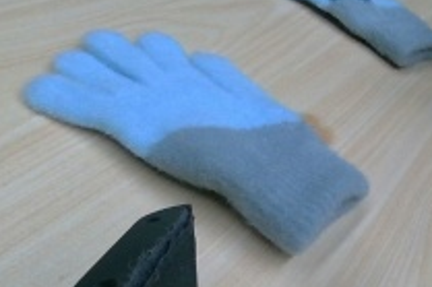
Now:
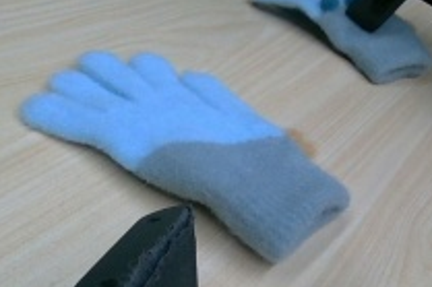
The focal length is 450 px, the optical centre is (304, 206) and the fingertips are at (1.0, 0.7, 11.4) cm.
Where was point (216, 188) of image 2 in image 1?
[231, 177]
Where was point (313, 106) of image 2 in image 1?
[328, 89]
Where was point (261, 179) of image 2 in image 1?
[278, 167]
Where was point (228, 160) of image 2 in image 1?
[243, 146]
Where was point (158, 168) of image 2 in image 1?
[170, 154]
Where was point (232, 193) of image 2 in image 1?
[249, 181]
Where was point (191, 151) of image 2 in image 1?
[204, 137]
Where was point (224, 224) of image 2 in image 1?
[240, 214]
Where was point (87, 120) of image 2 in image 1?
[95, 104]
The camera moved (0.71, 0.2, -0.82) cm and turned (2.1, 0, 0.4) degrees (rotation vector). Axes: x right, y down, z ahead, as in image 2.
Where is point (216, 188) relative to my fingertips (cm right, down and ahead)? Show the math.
Same point in image 1: (231, 177)
Lens distortion: small
Without the rotation = (231, 177) rotated by (-2.1, 0, -0.4) degrees = (231, 194)
Parallax in x = 231 - 216 = 15 px
Pixels from centre = 231 - 304 = -73 px
Depth = (focal length * move right - pixels from centre * move ahead) / parallax = (450 * 0.71 - (-73) * (-0.82)) / 15 = (319.5 - 59.86) / 15 = 259.64 / 15 = 17.3 cm
Right of the camera = (x - centre x) * depth / focal length = (216 - 304) * 17.3 / 450 = -3.4 cm
Down from the camera = (y - centre y) * depth / focal length = (188 - 206) * 17.3 / 450 = -0.7 cm
From the fingertips = (right, down, depth) - fingertips = (-3.4, -0.7, 17.3) - (1.0, 0.7, 11.4) = (-4.4, -1.4, 5.9) cm
Would the fingertips close on that exact spot? no
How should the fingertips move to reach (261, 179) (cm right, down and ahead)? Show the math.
Same point in image 1: (278, 167)
Lens distortion: small
Without the rotation = (278, 167) rotated by (-2.1, 0, -0.4) degrees = (278, 184)
Parallax in x = 278 - 261 = 17 px
Pixels from centre = 278 - 304 = -26 px
Depth = (focal length * move right - pixels from centre * move ahead) / parallax = (450 * 0.71 - (-26) * (-0.82)) / 17 = (319.5 - 21.32) / 17 = 298.18 / 17 = 17.5 cm
Right of the camera = (x - centre x) * depth / focal length = (261 - 304) * 17.5 / 450 = -1.7 cm
Down from the camera = (y - centre y) * depth / focal length = (179 - 206) * 17.5 / 450 = -1.1 cm
From the fingertips = (right, down, depth) - fingertips = (-1.7, -1.1, 17.5) - (1.0, 0.7, 11.4) = (-2.7, -1.8, 6.1) cm
Would the fingertips close on that exact spot? no
